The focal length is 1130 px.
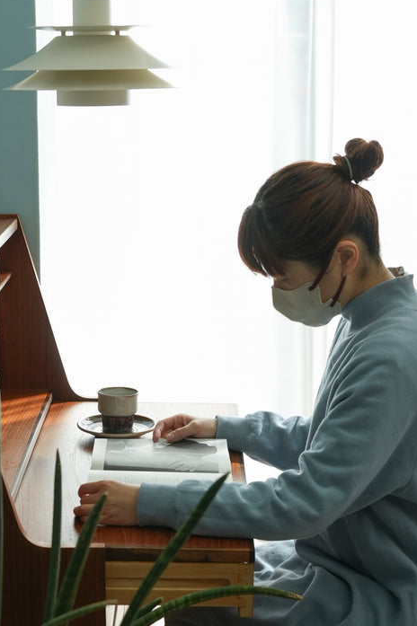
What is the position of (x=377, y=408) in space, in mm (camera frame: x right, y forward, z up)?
(240, 1608, -136)

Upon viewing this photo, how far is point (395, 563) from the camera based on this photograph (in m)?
1.68

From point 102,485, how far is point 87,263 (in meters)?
1.63

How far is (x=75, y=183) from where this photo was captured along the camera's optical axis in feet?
10.5

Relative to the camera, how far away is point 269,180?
5.85ft

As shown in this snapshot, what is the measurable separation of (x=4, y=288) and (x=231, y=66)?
116cm

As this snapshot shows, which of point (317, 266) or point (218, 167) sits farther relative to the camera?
point (218, 167)

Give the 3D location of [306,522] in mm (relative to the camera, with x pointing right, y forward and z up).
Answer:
(139, 1585, -297)

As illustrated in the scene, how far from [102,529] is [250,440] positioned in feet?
1.59

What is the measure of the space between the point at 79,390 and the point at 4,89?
1.26 metres

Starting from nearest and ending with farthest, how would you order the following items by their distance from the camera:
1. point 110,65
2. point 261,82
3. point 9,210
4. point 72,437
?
point 110,65 < point 72,437 < point 9,210 < point 261,82

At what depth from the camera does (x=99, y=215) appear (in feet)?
10.6

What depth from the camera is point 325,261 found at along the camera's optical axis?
1.76 meters

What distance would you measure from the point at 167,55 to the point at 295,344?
2.90 feet

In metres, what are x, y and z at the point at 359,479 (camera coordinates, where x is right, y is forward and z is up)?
(0.21, 1.59, -0.24)

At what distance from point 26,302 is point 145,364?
3.16 feet

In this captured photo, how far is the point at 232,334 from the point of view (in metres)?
3.28

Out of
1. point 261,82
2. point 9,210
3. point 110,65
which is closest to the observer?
point 110,65

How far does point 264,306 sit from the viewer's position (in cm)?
327

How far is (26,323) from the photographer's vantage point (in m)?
2.35

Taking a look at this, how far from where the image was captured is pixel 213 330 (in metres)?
3.28

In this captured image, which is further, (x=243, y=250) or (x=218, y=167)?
(x=218, y=167)

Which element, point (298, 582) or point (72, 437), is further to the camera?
point (72, 437)
